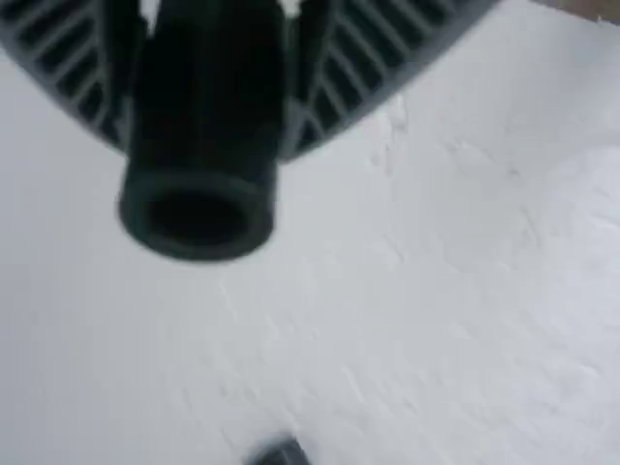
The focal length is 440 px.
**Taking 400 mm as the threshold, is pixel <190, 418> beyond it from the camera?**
no

